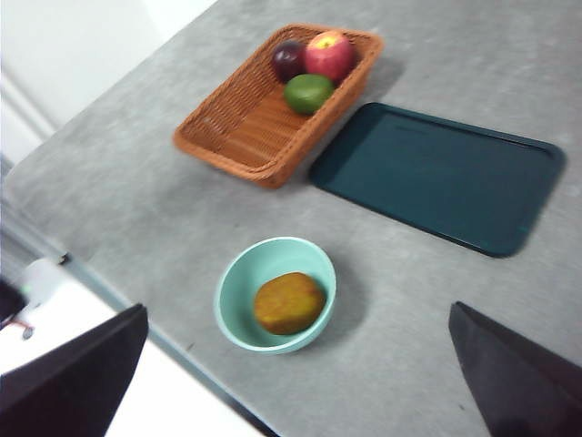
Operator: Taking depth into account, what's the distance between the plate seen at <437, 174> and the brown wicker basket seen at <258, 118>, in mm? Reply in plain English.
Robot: Straight-line distance, the plate to the brown wicker basket: 282 millimetres.
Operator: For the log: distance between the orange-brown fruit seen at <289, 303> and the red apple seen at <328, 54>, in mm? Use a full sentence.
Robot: The 3D distance between the orange-brown fruit and the red apple comes to 356 millimetres.
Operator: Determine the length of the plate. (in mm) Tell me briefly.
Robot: Physically, the plate is about 266 millimetres in length.
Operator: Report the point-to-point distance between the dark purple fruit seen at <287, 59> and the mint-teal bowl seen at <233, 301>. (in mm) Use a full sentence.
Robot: The estimated distance from the mint-teal bowl to the dark purple fruit seen at <287, 59> is 367 millimetres.
